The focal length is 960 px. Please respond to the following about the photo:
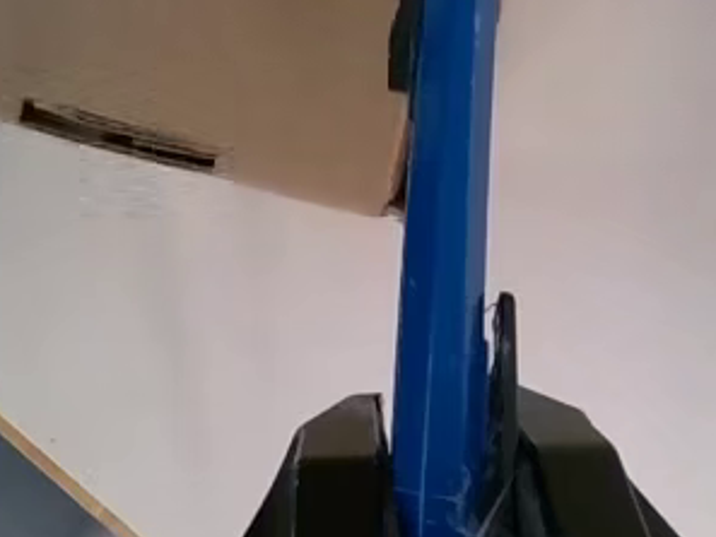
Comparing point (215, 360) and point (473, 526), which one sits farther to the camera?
point (215, 360)

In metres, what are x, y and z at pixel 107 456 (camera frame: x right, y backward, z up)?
(-0.060, -0.227, -0.045)

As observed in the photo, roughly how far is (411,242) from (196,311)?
148mm

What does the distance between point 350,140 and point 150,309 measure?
106mm

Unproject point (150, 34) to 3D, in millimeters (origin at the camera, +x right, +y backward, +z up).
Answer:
(-29, -138, 33)

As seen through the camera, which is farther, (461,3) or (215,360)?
(215,360)

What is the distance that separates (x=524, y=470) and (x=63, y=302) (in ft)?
0.569

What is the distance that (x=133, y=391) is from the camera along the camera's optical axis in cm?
22.7

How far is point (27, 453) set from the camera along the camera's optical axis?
23.5 centimetres

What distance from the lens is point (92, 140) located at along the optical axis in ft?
0.465

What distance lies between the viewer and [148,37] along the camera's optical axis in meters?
0.138

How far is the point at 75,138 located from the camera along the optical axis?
5.61 inches

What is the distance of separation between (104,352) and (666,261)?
131 mm

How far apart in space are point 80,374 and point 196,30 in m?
0.117

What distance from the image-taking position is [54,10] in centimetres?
14.0

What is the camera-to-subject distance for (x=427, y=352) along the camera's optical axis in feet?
0.253

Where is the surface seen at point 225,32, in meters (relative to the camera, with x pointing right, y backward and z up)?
(-0.019, -0.136, 0.033)

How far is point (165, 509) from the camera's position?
8.88 inches

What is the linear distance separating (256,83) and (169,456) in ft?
0.387

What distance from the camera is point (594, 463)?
77mm
